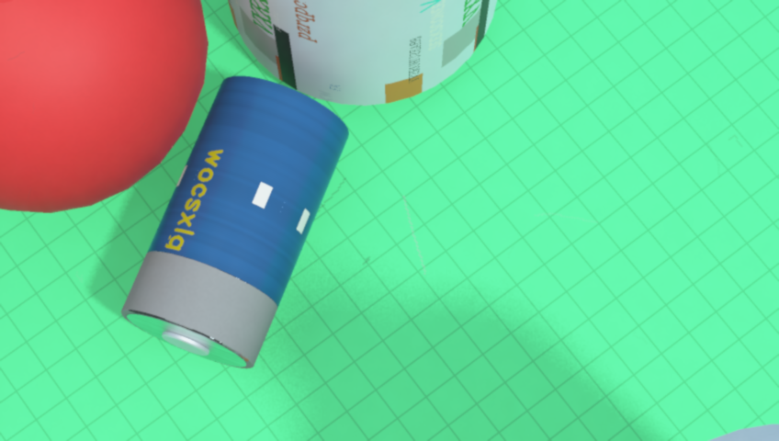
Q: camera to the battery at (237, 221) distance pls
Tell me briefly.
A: 37.2cm.
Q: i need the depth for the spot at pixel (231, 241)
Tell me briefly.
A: Roughly 37.1cm from the viewpoint.
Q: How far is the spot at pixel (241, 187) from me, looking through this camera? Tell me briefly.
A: Its depth is about 37.4cm.
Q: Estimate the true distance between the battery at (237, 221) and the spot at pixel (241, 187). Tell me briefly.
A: Straight line: 0.8cm.
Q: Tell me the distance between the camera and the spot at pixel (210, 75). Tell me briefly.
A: It's about 41.7cm away.
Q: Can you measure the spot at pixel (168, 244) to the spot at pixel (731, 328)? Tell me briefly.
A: Roughly 13.6cm in a straight line.
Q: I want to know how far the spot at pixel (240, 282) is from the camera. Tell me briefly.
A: 37.0cm, roughly.
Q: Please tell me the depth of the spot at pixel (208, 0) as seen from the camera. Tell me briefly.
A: It's roughly 42.3cm from the lens.
